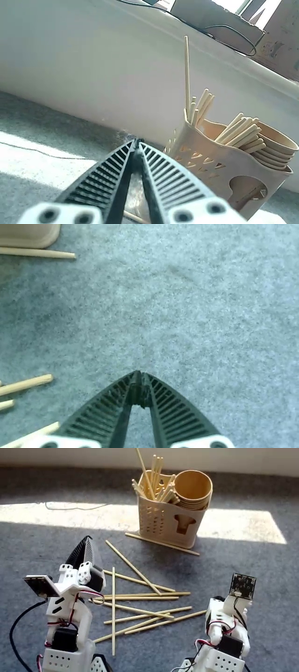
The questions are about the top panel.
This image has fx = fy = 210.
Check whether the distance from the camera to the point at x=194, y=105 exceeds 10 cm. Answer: yes
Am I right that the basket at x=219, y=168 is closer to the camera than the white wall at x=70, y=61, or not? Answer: yes
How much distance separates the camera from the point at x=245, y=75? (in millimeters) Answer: 464 mm, roughly.
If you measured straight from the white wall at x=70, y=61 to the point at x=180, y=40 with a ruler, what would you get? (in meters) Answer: About 0.227 m.
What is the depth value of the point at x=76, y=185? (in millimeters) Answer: Estimated at 90 mm.
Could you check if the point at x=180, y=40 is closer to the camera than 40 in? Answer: yes
